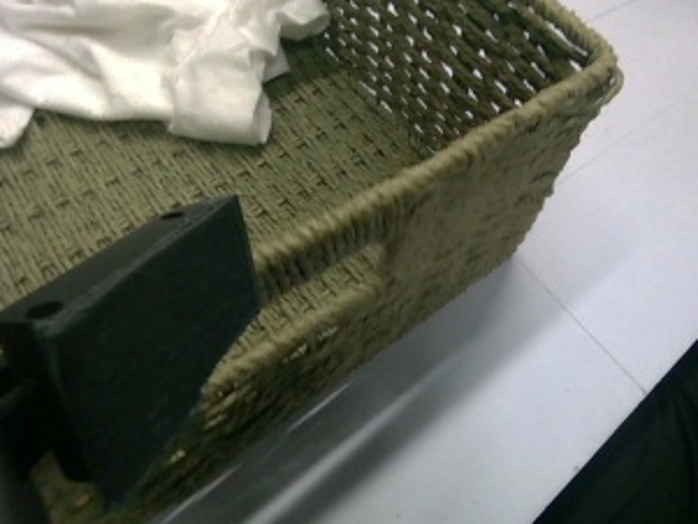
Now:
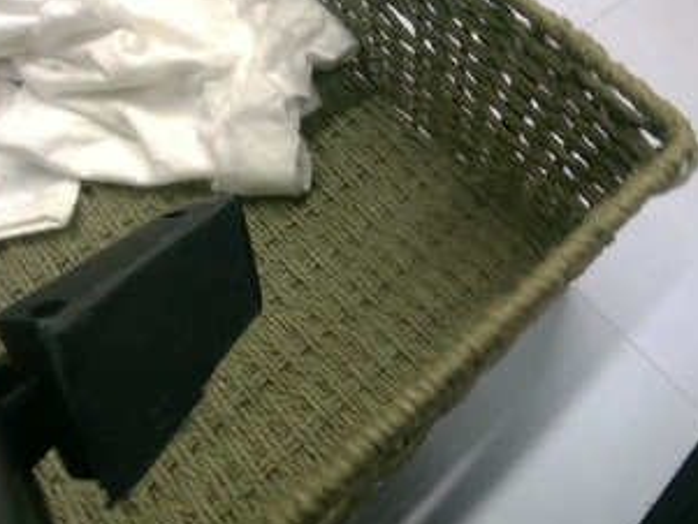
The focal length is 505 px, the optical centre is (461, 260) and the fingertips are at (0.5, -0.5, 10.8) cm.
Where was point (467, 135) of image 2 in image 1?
[423, 101]
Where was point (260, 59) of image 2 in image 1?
[232, 13]
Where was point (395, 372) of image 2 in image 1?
[327, 313]
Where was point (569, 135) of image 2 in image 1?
[510, 79]
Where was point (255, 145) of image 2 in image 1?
[216, 89]
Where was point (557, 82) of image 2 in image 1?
[501, 25]
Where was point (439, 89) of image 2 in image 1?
[400, 54]
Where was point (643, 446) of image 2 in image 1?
[575, 411]
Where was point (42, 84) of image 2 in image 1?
[10, 13]
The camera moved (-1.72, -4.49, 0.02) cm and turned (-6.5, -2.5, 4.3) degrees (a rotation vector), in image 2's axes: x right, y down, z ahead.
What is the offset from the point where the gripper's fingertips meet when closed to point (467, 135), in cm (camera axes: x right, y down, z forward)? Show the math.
Same point in image 1: (423, 101)
Lens distortion: small
Without the rotation = (423, 101) rotated by (6.5, 2.5, -4.3) degrees = (429, 39)
Shift in y = 39 - 135 = -96 px
Pixels from centre = 39 - 260 = -221 px
Depth = (focal length * move down - pixels from centre * move ahead) / shift = (505 * (-4.49) - (-221) * 0.02) / (-96) = (-2267.45 - (-4.42)) / (-96) = -2263.03 / (-96) = 23.6 cm
Right of the camera = (x - centre x) * depth / focal length = (467 - 461) * 23.6 / 505 = 0.3 cm
Down from the camera = (y - centre y) * depth / focal length = (135 - 260) * 23.6 / 505 = -5.8 cm
Offset = (right, down, depth) - fingertips = (0.3, -5.8, 23.6) - (0.5, -0.5, 10.8) = (-0.2, -5.3, 12.8) cm
Is that point where the fingertips would close? no
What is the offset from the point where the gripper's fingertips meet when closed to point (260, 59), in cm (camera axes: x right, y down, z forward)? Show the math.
Same point in image 1: (232, 13)
Lens distortion: small
Without the rotation = (232, 13) rotated by (6.5, 2.5, -4.3) degrees = (224, -38)
Shift in y = -38 - 59 = -97 px
Pixels from centre = -38 - 260 = -298 px
Depth = (focal length * move down - pixels from centre * move ahead) / shift = (505 * (-4.49) - (-298) * 0.02) / (-97) = (-2267.45 - (-5.96)) / (-97) = -2261.49 / (-97) = 23.3 cm
Right of the camera = (x - centre x) * depth / focal length = (260 - 461) * 23.3 / 505 = -9.3 cm
Down from the camera = (y - centre y) * depth / focal length = (59 - 260) * 23.3 / 505 = -9.3 cm
Offset = (right, down, depth) - fingertips = (-9.3, -9.3, 23.3) - (0.5, -0.5, 10.8) = (-9.8, -8.8, 12.5) cm
Is that point where the fingertips would close? no
